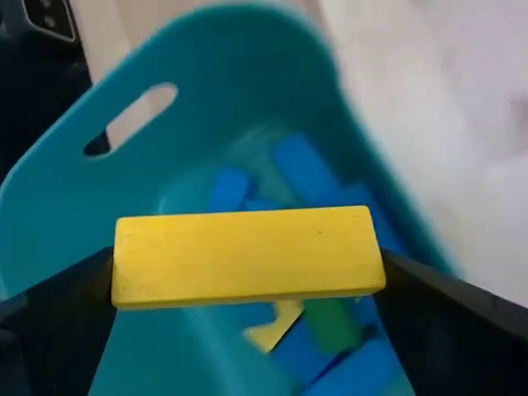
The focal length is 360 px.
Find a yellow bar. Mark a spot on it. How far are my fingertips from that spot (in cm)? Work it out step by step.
Where the fingertips would meet: pixel (247, 259), depth ≈ 10.9 cm
Yellow bar: pixel (297, 253), depth ≈ 9.7 cm
Forward = object depth - fingertip depth = 9.7 - 10.9 = -1.2 cm
Right of the fingertips ≈ 1.3 cm
Down from the fingertips ≈ -0.4 cm
Total distance = sqrt(forward^2 + right^2 + down^2) = sqrt((-1.2)^2 + 1.3^2 + (-0.4)^2) = 1.8 cm
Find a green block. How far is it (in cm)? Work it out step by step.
Pixel: (334, 326)
Edge pixels: (311, 332), (352, 314)
Apparent size = sqrt((352 - 311)^2 + (332 - 314)^2) = 45 px
True size ≈ 2.6 cm
Distance = focal length * true size / apparent size = 360 * 2.6 / 45 = 20.8 cm
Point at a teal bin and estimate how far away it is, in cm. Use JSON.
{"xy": [241, 55], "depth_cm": 14.9}
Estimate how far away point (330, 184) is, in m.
0.207
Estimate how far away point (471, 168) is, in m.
0.193
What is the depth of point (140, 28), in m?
0.280
